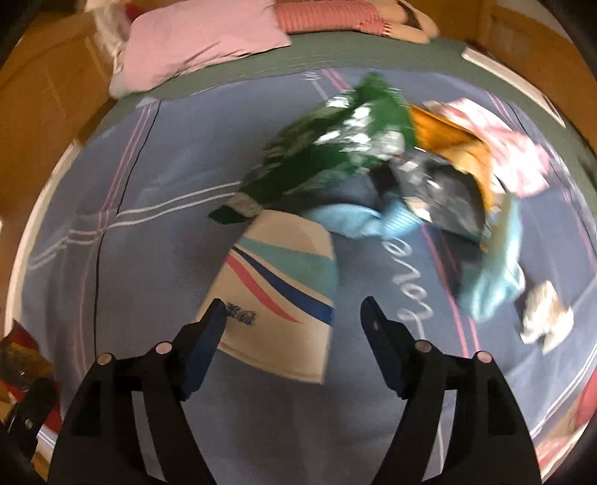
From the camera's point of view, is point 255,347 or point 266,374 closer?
point 255,347

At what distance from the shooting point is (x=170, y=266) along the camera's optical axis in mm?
174

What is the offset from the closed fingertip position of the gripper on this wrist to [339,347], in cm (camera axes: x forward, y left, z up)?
(0.6, -2.7, -3.1)

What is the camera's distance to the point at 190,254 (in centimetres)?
17.8

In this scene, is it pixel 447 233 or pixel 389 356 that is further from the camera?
pixel 447 233

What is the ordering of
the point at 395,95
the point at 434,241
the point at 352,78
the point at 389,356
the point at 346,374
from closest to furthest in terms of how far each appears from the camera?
1. the point at 389,356
2. the point at 395,95
3. the point at 346,374
4. the point at 434,241
5. the point at 352,78

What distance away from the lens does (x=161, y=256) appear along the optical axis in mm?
180

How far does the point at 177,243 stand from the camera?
185 mm

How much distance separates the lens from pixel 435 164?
11.6cm

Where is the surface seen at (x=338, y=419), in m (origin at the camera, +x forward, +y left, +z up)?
(0.111, -0.027, -0.111)

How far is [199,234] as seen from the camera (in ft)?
0.611

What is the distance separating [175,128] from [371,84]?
0.997 ft

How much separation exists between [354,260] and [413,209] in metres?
0.056

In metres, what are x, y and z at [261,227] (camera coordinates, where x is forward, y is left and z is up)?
(0.136, 0.020, 0.009)

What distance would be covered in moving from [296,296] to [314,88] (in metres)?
0.317

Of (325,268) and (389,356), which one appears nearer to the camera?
(389,356)

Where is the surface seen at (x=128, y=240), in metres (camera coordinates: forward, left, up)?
(0.193, 0.174, 0.003)

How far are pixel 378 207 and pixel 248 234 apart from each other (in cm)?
11.0

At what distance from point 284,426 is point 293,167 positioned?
16.0 cm

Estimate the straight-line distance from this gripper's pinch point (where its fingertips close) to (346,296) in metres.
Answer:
0.039

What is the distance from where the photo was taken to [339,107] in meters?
0.113

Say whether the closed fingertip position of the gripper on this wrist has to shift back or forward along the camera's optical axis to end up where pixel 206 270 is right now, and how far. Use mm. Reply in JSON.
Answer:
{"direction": "forward", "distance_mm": 40}

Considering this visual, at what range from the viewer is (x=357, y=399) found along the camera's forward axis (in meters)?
0.117

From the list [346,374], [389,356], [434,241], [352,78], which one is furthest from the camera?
[352,78]

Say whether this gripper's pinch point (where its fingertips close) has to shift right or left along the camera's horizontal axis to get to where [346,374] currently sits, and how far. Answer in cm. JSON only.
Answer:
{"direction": "right", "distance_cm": 3.1}

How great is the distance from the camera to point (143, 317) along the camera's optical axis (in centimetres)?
15.4

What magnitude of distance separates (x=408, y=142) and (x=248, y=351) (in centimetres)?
14.4
